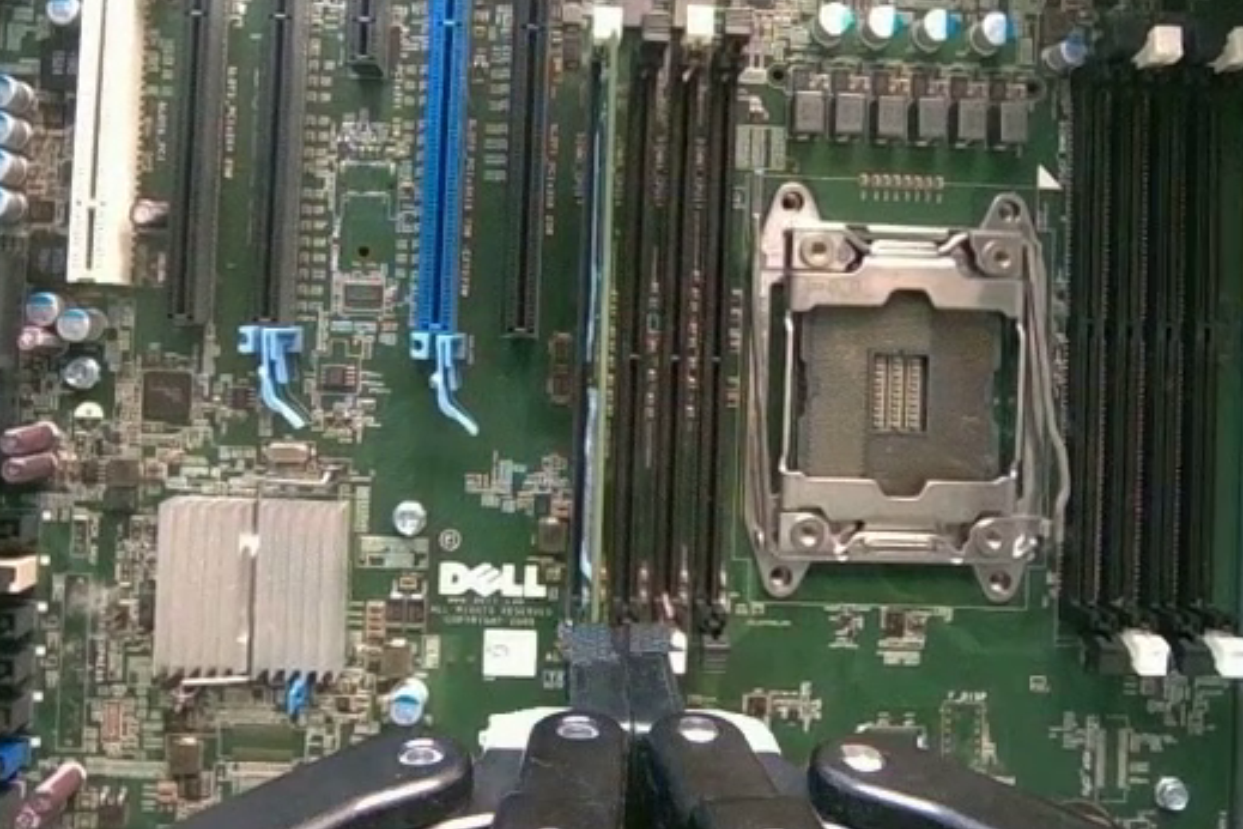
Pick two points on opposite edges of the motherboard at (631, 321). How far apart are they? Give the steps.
Physical size: about 30.6 cm
Edge pixels: (27, 321), (1234, 321)
Size in pixels = 1234 - 27 = 1207 px
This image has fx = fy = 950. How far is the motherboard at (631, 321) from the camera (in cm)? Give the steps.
Depth = focal length * physical size / size in pixels = 950 * 30.6 / 1207 = 24.1 cm
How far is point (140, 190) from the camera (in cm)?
23.7
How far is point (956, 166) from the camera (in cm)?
24.3
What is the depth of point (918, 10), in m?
0.244
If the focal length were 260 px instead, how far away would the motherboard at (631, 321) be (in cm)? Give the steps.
Depth = focal length * physical size / size in pixels = 260 * 30.6 / 1207 = 6.6 cm
